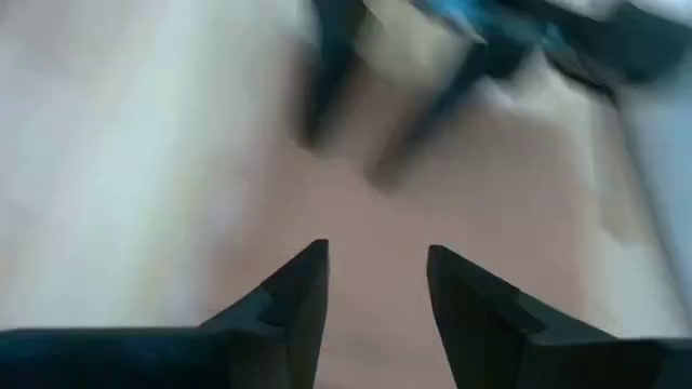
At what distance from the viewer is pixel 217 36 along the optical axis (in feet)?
0.64

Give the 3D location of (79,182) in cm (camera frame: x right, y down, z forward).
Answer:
(-12.6, -0.7, 16.3)

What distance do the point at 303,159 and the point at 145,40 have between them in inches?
4.14

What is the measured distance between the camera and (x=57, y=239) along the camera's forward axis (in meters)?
0.16

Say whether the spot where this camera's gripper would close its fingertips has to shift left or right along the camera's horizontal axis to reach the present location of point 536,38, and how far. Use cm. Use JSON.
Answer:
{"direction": "right", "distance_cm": 6.2}

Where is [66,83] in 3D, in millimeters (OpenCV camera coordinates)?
(-139, -56, 172)

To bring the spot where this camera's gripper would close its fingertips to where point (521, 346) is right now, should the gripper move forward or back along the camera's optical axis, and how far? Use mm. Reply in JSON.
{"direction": "back", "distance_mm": 50}

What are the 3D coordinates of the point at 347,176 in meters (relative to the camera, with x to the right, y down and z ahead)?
(0.000, -0.011, 0.193)

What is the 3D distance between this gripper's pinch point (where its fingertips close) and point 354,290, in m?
0.08

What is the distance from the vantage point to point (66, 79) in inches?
6.79

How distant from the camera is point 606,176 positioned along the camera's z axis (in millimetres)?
234

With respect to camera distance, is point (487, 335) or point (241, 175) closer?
point (487, 335)

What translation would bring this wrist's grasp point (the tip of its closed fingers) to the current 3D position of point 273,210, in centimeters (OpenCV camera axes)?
(-4.9, -1.2, 7.1)

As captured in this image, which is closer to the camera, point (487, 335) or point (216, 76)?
point (487, 335)

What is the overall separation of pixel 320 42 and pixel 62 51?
133 mm

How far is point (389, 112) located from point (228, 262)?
122mm

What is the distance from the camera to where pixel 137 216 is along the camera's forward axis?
6.51 inches

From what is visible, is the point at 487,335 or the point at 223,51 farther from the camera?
the point at 223,51

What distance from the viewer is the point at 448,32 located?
23.3 centimetres

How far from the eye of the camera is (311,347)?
79mm

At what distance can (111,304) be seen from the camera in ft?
0.51

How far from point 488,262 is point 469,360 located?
0.13 meters

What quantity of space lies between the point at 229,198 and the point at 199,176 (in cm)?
1.9

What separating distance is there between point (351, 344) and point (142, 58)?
18.2 centimetres

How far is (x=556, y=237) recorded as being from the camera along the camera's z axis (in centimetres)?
21.4

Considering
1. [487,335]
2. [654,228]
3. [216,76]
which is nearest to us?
[487,335]

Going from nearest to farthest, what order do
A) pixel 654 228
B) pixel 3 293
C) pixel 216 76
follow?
pixel 3 293, pixel 216 76, pixel 654 228
